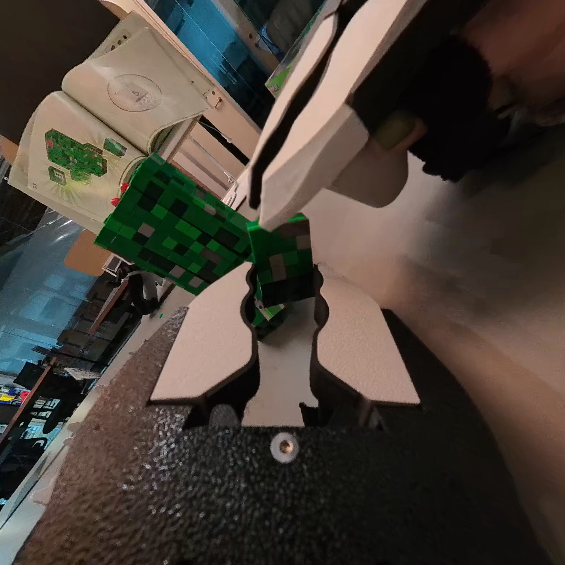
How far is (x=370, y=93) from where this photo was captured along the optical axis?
0.234 feet

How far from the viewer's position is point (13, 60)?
39.5cm

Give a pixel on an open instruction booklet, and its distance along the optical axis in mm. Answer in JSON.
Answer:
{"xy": [91, 137], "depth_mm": 402}

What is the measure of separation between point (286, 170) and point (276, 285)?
0.215 ft

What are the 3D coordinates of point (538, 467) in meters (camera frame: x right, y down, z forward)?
(0.084, 0.060, 0.077)

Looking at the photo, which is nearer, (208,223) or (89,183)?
(208,223)

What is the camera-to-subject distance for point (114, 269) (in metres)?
1.864

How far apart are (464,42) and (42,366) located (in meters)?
4.054

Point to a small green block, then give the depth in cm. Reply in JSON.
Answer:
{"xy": [287, 259], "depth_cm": 13.2}

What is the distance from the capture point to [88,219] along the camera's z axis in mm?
458

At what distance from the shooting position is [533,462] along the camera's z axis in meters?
0.078

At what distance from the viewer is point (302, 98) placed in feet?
0.365

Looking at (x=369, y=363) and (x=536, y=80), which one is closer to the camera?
(x=369, y=363)

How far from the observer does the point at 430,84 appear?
8.1 cm

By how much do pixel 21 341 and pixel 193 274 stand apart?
5.883 meters

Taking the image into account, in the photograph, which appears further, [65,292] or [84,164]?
[65,292]

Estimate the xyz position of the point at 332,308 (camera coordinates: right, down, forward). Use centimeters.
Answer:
(2.0, 1.0, 9.3)

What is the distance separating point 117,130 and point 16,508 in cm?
123.5

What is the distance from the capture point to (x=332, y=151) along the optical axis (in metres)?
0.082
